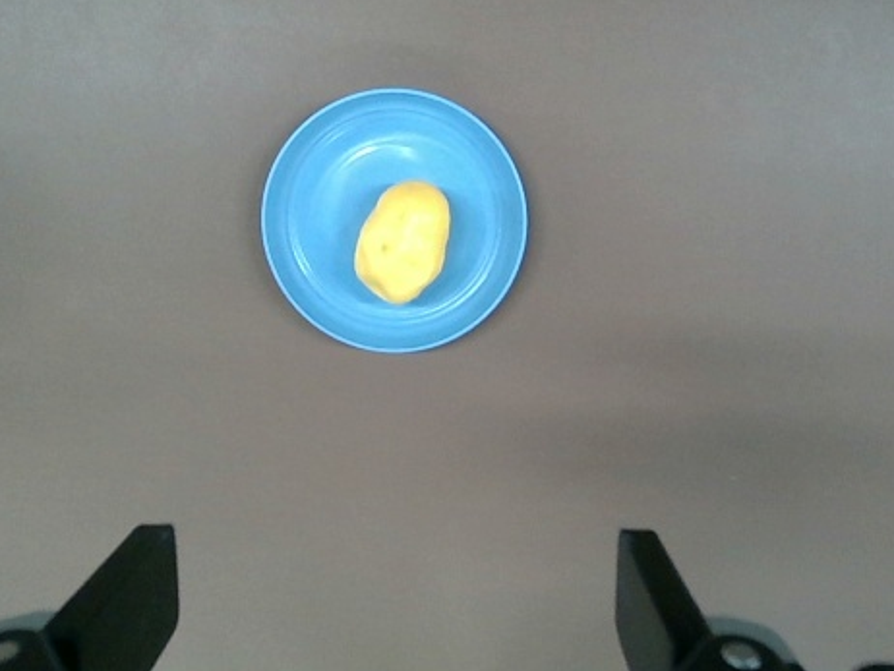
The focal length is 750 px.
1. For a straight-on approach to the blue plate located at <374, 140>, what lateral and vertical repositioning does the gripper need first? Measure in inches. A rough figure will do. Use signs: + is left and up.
(2, 4)
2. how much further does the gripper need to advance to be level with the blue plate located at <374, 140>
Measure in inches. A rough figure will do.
17
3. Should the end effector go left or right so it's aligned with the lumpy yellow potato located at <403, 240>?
left
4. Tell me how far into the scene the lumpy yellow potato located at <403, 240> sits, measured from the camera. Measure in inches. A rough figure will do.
21
